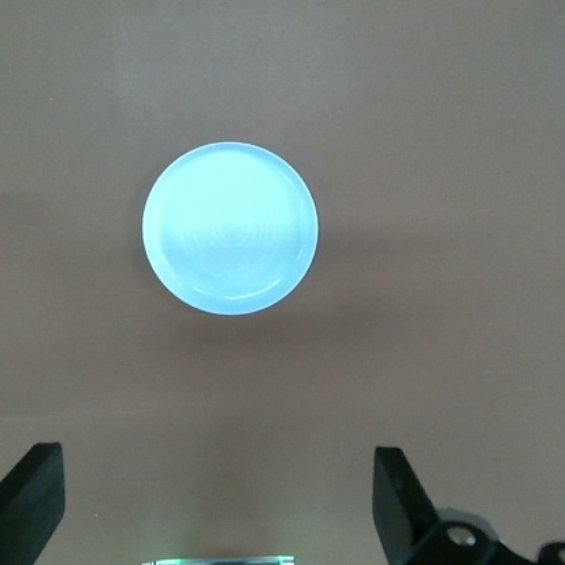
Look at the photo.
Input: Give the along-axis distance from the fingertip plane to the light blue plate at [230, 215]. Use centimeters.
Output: 41.3cm.
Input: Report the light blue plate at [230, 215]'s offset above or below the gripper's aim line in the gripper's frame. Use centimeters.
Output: Up: 6.7cm.
